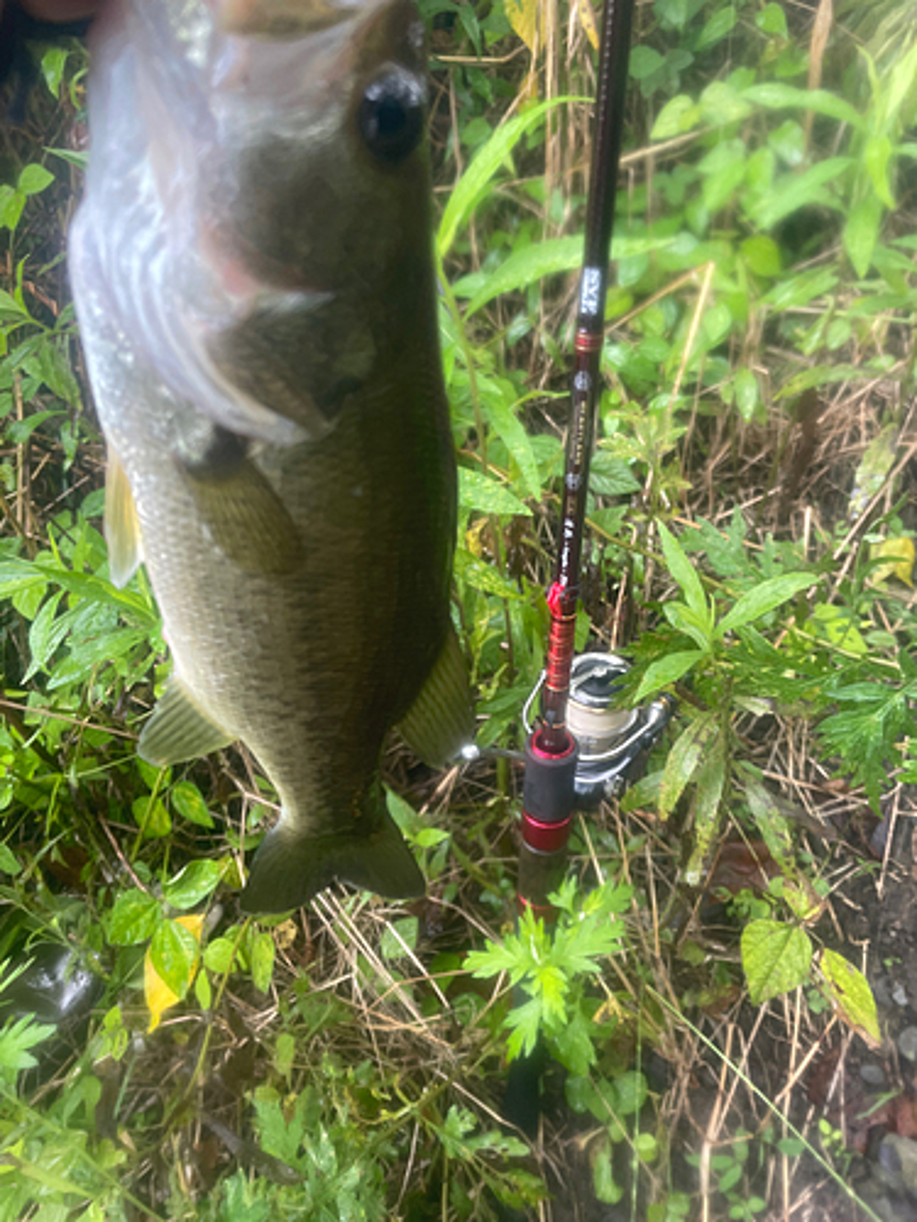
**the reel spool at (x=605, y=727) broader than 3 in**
no

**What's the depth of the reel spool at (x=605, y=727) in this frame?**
307 mm

